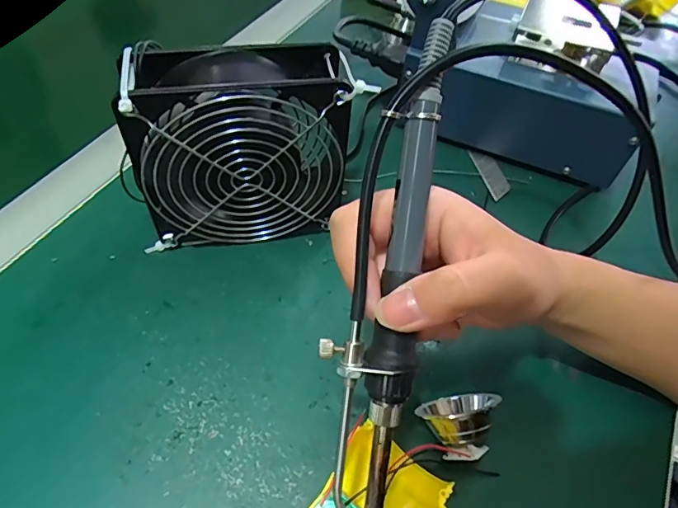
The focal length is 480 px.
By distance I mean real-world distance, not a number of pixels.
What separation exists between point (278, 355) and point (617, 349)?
0.186m

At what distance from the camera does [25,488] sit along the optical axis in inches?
9.43

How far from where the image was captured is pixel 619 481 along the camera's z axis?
0.258 meters

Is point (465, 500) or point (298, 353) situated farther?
point (298, 353)

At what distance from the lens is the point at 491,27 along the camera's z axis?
0.373 meters

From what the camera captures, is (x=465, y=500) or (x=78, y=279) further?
(x=78, y=279)

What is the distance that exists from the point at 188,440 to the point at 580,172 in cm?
36.2

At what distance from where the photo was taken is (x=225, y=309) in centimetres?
30.4

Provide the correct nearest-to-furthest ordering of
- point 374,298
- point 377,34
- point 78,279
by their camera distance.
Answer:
point 374,298, point 78,279, point 377,34

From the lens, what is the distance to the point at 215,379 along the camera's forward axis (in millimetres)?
277

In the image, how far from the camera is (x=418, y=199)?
192 millimetres

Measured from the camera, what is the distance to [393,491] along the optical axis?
248 millimetres

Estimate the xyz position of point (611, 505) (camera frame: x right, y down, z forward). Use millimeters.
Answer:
(141, 130, 250)

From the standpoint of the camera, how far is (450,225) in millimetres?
202

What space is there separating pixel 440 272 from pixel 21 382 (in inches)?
9.50

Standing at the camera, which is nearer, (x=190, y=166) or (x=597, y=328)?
(x=597, y=328)

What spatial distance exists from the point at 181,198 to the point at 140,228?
0.199ft

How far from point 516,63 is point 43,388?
1.224 ft

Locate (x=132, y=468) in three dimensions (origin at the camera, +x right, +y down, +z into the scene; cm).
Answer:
(-10.6, 11.0, 24.8)

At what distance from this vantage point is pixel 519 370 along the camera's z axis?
0.952 feet

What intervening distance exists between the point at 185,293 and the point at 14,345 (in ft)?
0.324

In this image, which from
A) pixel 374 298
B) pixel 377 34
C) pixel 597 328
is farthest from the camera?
pixel 377 34

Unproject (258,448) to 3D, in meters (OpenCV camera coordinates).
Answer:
(-0.043, 0.103, 0.257)
